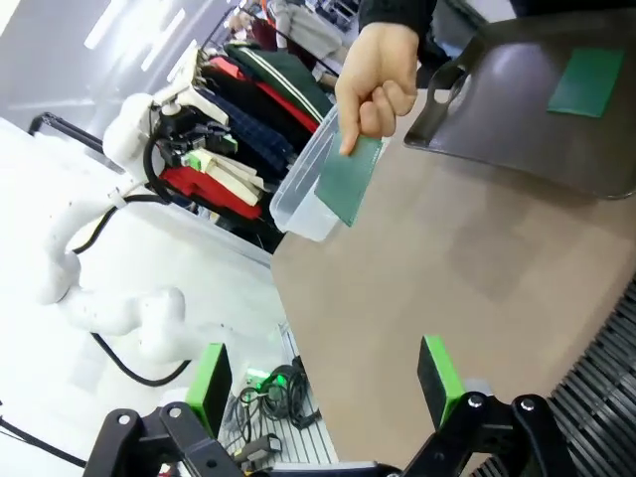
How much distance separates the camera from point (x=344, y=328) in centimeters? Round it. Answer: Point (x=344, y=328) is at a depth of 60cm.
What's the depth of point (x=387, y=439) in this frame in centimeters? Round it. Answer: From the look of it, point (x=387, y=439) is 41cm from the camera.
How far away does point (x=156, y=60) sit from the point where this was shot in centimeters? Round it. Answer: The distance from the camera to point (x=156, y=60) is 445cm.
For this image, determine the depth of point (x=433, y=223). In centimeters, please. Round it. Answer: Seen from the camera, point (x=433, y=223) lies at a depth of 53cm.
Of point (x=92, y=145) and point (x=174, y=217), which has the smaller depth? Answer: Point (x=92, y=145) and point (x=174, y=217) differ in depth, and the closer of them is point (x=92, y=145).
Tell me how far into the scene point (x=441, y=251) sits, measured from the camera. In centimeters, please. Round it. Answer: The estimated depth of point (x=441, y=251) from the camera is 49cm.
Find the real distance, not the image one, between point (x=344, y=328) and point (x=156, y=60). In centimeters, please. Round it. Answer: Between point (x=344, y=328) and point (x=156, y=60), the distance is 542cm.
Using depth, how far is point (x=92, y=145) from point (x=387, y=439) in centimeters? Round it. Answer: The 3D distance between point (x=92, y=145) and point (x=387, y=439) comes to 209cm.
